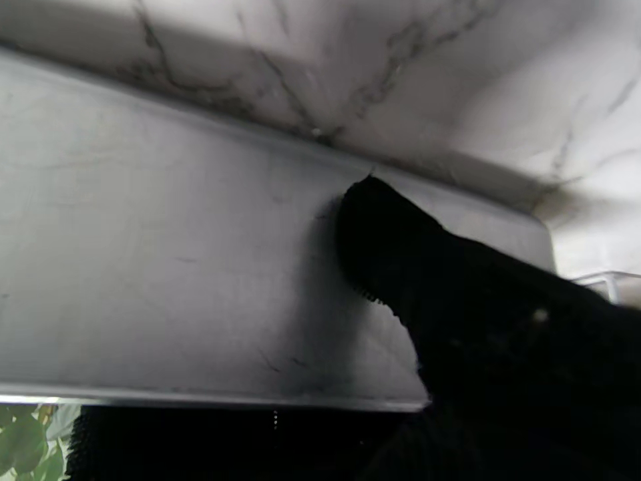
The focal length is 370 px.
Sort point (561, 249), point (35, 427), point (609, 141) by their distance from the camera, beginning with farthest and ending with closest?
point (35, 427) → point (561, 249) → point (609, 141)

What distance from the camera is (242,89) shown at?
0.286 ft

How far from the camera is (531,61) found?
7.6 cm

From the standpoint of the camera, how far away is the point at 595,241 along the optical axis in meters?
0.164

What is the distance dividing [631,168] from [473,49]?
73 millimetres

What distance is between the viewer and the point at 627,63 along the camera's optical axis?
0.246 ft

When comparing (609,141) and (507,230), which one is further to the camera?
(507,230)

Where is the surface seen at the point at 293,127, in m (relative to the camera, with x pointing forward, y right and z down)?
(0.098, -0.007, -0.030)

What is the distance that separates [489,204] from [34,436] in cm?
69.6

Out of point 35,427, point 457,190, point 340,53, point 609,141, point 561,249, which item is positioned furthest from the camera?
point 35,427

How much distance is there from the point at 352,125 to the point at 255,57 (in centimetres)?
3.1

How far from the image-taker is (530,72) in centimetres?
7.9

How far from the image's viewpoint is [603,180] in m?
0.116

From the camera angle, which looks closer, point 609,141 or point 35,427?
point 609,141

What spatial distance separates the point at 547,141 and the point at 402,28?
0.056 m

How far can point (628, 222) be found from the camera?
0.473 ft

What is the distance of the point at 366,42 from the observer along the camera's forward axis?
74mm

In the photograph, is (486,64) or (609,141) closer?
(486,64)

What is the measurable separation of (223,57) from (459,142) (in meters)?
0.066

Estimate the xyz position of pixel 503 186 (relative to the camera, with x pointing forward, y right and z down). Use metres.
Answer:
(0.123, 0.060, -0.018)

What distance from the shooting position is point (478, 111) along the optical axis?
0.299 feet

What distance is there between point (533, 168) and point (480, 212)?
20mm

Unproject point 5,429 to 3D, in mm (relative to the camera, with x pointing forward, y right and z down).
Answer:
(508, -463, 277)
